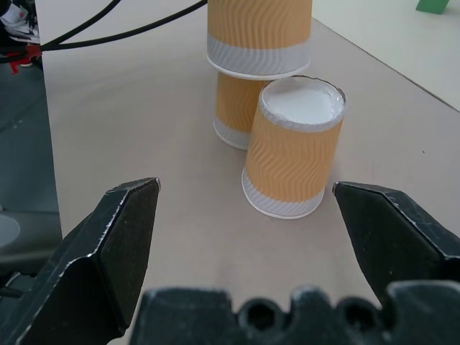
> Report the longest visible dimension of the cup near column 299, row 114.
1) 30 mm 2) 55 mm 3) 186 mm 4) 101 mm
4
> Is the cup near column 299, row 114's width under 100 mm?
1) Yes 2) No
1
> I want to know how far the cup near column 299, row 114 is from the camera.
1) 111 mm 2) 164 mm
2
